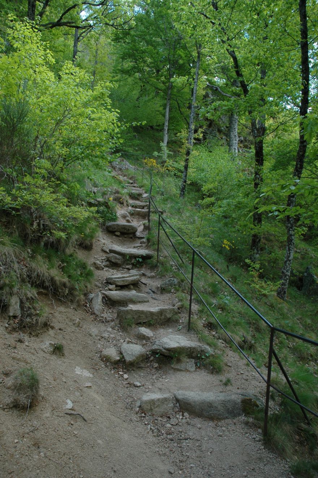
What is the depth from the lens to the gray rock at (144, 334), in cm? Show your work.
Opposite edges: (135, 333), (153, 333)
Real size parallel to the image plane ≈ 29.3 cm
Size in the image = 153 - 135 = 18 px
Focal length ≈ 290 px
Distance from the camera = focal length * real size / size in the image = 290 * 29.3 / 18 = 472.1 cm
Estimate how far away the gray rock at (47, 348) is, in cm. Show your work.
Opposite edges: (40, 346), (54, 346)
Real size parallel to the image plane ≈ 19.1 cm
Size in the image = 54 - 40 = 14 px
Distance from the camera = focal length * real size / size in the image = 290 * 19.1 / 14 = 395.6 cm
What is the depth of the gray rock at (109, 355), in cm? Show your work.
Opposite edges: (100, 356), (119, 356)
Real size parallel to the image plane ≈ 28.4 cm
Size in the image = 119 - 100 = 19 px
Distance from the camera = focal length * real size / size in the image = 290 * 28.4 / 19 = 433.5 cm
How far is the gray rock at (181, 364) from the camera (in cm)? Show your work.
Opposite edges: (171, 364), (195, 365)
Real size parallel to the image plane ≈ 36.1 cm
Size in the image = sqrt((195 - 171)^2 + (365 - 364)^2) = 24 px
Distance from the camera = focal length * real size / size in the image = 290 * 36.1 / 24 = 436.2 cm
